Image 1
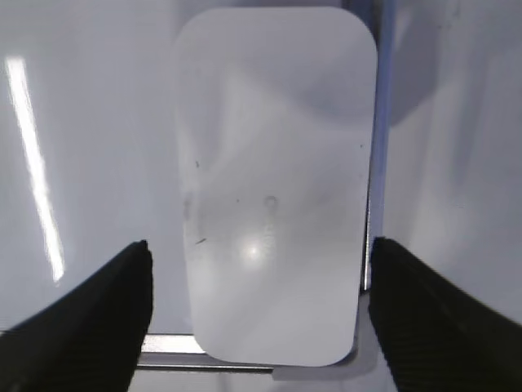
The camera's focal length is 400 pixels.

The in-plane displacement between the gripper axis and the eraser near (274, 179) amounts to 0.006 meters to the right and 0.016 meters up.
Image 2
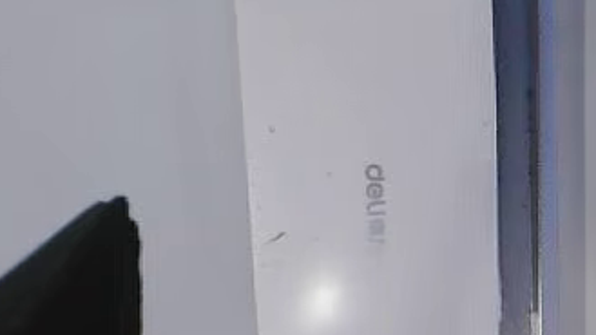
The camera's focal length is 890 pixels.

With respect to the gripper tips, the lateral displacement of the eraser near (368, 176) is 0.003 meters to the left.
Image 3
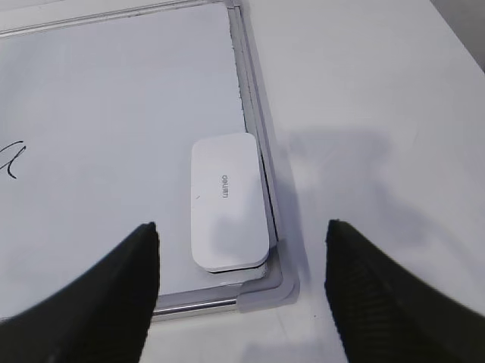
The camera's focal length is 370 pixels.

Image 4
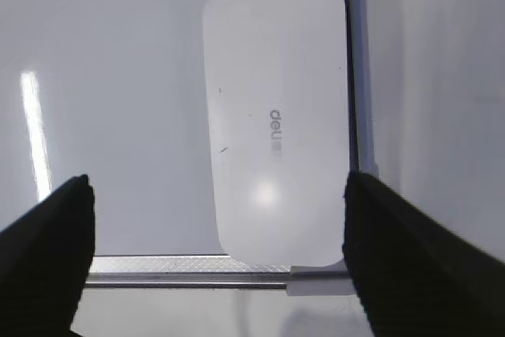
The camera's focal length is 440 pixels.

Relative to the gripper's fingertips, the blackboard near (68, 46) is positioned 0.079 meters to the left, 0.005 meters up and 0.137 meters forward.
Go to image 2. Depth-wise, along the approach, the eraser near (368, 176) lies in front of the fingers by 0.107 meters.
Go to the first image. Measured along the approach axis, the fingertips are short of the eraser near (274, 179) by 0.028 meters.
